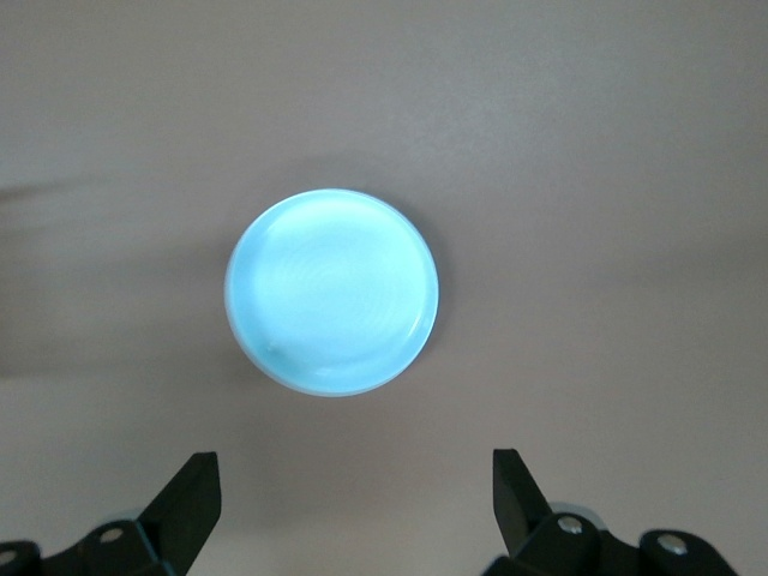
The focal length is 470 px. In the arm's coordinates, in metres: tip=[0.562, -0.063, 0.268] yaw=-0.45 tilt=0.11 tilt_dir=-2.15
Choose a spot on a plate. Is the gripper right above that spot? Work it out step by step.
Plate: pixel (331, 291)
Going straight down, the gripper lands at: (375, 291)
Gap right in the image ≈ -0.040 m
Gap up in the image ≈ 0.001 m
Image right, in the arm's axes = (cos(yaw), sin(yaw)) = (cos(-0.45), sin(-0.45)) = (0.900, -0.435)
Image up, in the arm's axes = (-sin(yaw), cos(yaw)) = (0.435, 0.900)
Move = gap right × image right + gap up × image up = -0.040 × (0.900, -0.435) + 0.001 × (0.435, 0.900) = (-0.036, 0.018) m
Target = tip + move = (0.562, -0.063) + (-0.036, 0.018) = (0.526, -0.045) m
Distance to move = √((-0.036)² + 0.018²) = 0.040 m
Lined up (within 0.02 m)? 0.040 ≥ 0.02, so no
